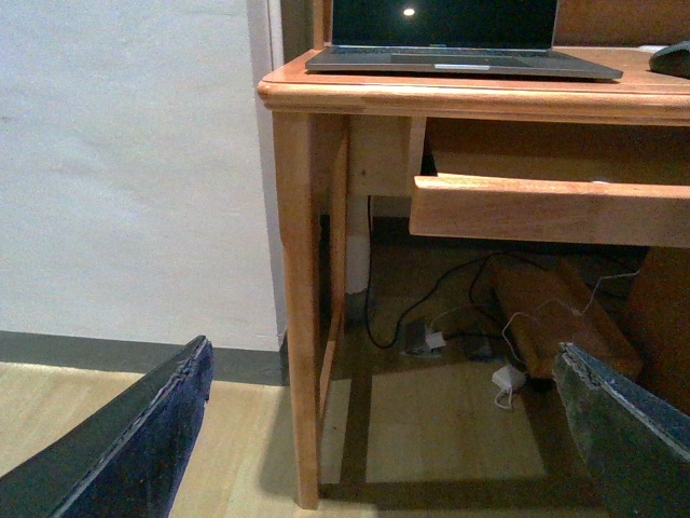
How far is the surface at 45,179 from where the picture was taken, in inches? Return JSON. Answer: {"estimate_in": 30.4}
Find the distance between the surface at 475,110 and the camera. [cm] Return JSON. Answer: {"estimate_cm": 37.0}
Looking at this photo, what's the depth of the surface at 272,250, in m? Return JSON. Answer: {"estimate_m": 0.821}
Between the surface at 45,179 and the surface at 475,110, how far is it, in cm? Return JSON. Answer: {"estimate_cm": 76.9}
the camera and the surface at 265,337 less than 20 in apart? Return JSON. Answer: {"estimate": false}
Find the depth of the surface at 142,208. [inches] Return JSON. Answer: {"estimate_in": 31.0}
